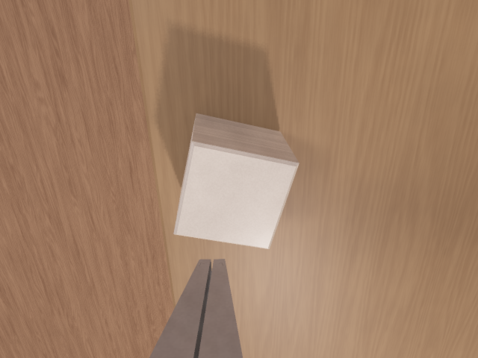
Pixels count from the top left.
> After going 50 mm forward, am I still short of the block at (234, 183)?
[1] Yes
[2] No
1
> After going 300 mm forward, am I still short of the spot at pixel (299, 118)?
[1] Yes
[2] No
2
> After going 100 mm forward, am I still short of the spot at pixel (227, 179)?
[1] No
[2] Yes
1
